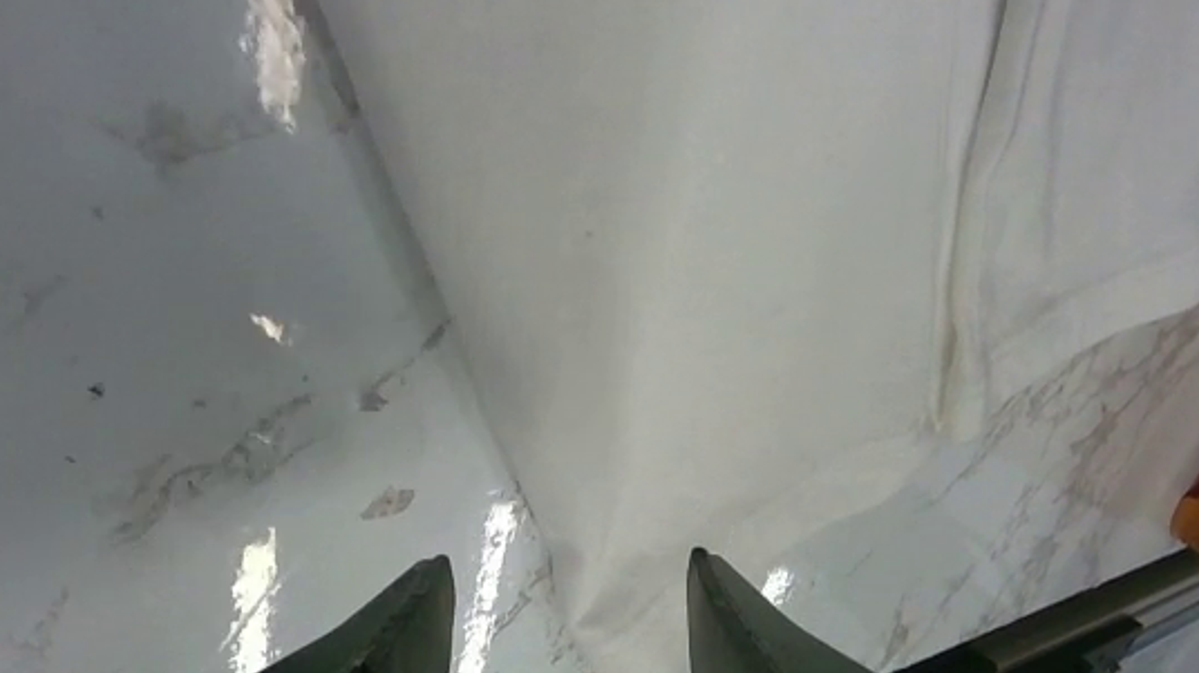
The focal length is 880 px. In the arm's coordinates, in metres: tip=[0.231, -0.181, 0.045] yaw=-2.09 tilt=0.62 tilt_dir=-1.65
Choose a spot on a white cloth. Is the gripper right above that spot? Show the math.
White cloth: at (678, 148)
Going straight down, the gripper lands at: (455, 457)
Gap right in the picture ≈ 0.051 m
Gap up in the picture ≈ 0.053 m
Picture right, in the arm's axes = (cos(yaw), sin(yaw)) = (cos(-2.09), sin(-2.09)) = (-0.496, -0.868)
Picture up, in the arm's axes = (-sin(yaw), cos(yaw)) = (0.868, -0.496)
Move = gap right · picture right + gap up · picture up = 0.051 · (-0.496, -0.868) + 0.053 · (0.868, -0.496) = (0.021, -0.071) m
Goal = tip + move = (0.231, -0.181) + (0.021, -0.071) = (0.252, -0.252) m
Distance to move = √(0.021² + (-0.071)²) = 0.074 m
Lined up (within 0.02 m)? 0.074 ≥ 0.02, so no
